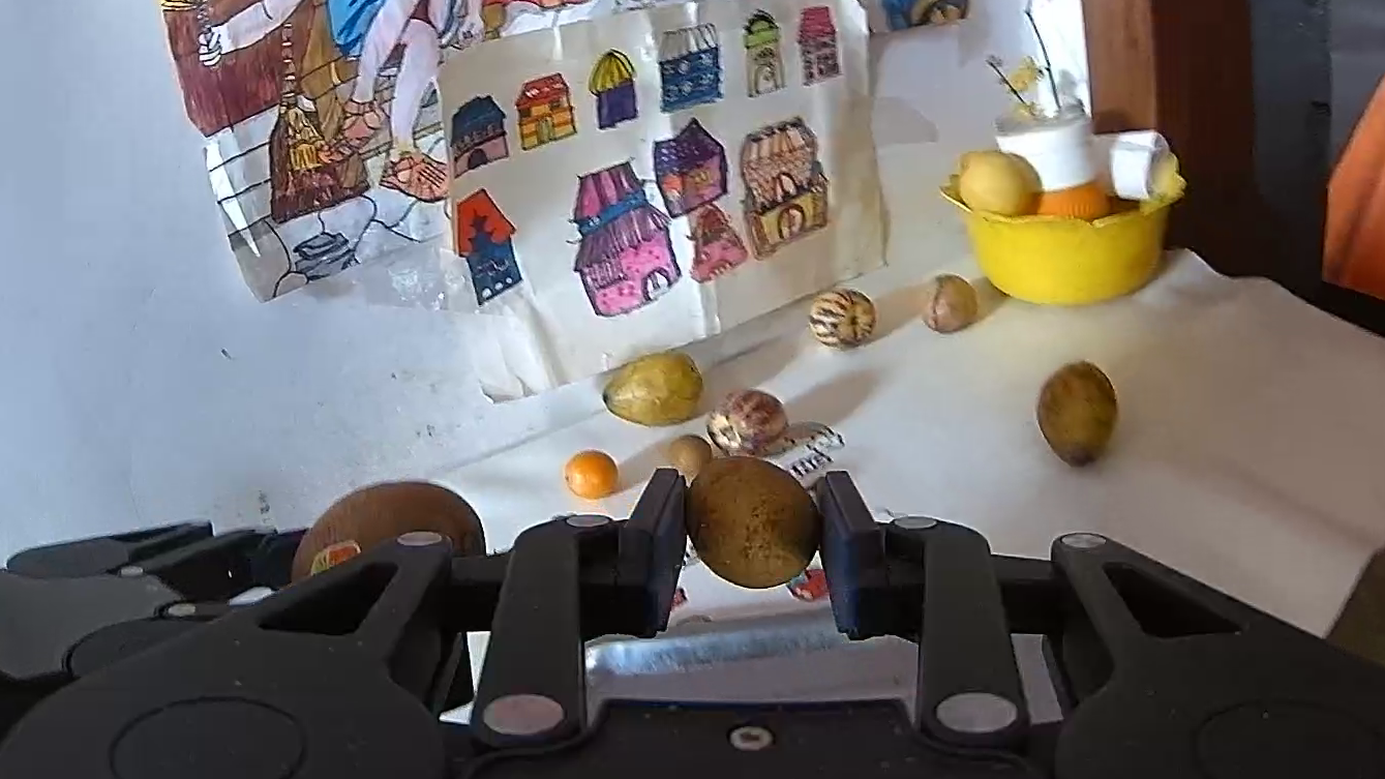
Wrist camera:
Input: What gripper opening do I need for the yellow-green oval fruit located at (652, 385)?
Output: 75 mm.
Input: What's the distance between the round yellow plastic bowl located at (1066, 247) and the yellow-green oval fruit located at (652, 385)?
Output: 331 mm.
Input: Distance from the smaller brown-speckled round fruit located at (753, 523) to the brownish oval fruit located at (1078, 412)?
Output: 362 mm.
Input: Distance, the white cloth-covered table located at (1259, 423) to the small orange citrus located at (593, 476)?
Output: 447 mm.
